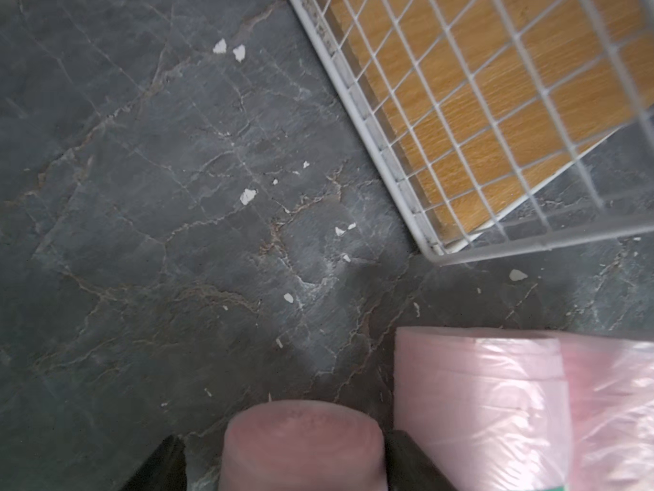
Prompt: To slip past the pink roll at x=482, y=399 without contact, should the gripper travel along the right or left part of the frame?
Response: left

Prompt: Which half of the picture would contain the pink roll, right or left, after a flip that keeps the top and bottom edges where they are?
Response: left

